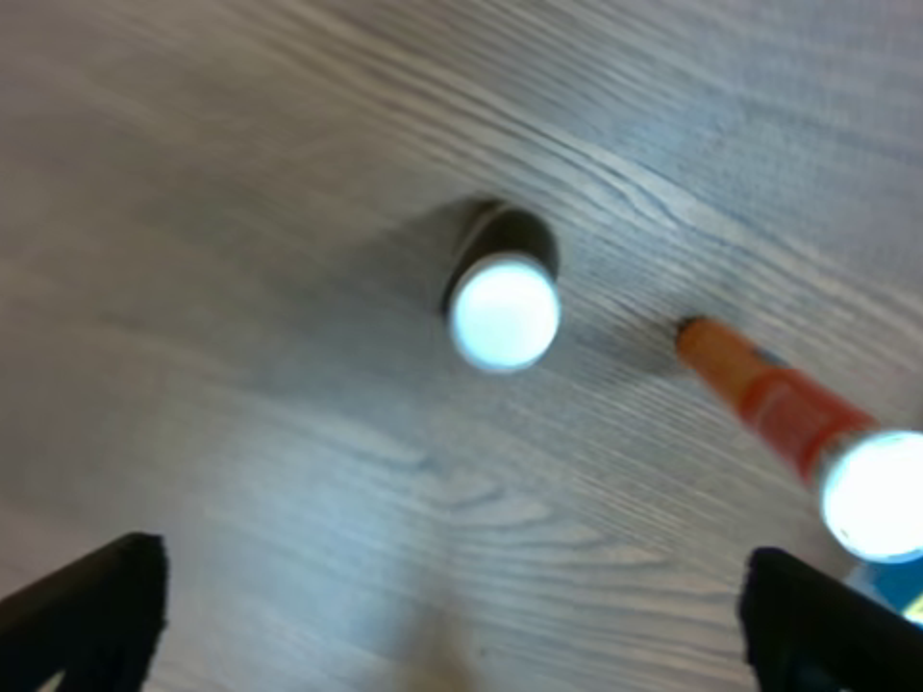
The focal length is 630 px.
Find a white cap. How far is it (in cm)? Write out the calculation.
Position in the image: (502, 316)
Edge pixels: (503, 252), (503, 371)
Apparent size = 371 - 252 = 119 px
True size ≈ 3.3 cm
Depth = focal length · true size / apparent size = 630 · 3.3 / 119 = 17.5 cm
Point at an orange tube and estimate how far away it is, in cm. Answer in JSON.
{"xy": [789, 410], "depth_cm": 19.1}
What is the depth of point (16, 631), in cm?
6.4
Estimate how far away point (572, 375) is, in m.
0.293
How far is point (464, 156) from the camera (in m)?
0.267
